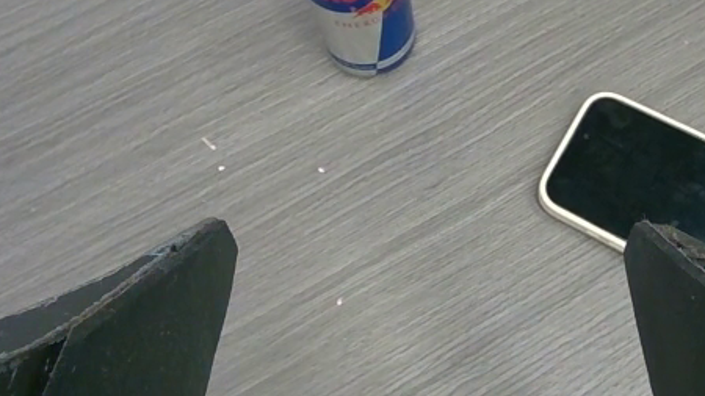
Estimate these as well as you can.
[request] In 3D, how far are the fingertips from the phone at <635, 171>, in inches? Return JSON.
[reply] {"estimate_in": 8.7}
